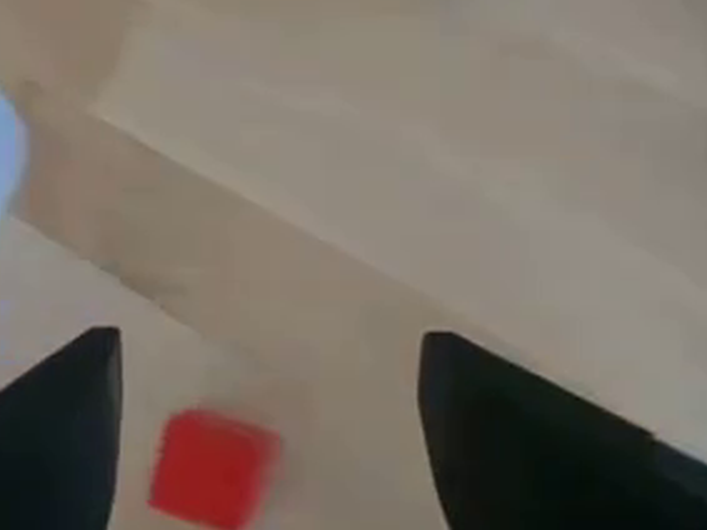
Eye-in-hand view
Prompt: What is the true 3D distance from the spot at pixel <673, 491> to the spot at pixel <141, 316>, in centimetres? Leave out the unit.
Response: 23.8

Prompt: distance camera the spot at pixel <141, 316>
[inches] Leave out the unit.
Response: 11.2

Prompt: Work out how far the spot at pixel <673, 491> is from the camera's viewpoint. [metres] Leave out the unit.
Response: 0.069

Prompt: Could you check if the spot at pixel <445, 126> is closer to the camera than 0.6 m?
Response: Yep

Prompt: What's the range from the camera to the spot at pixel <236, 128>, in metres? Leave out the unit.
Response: 0.290

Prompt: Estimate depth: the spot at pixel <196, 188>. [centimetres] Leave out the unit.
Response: 28.9

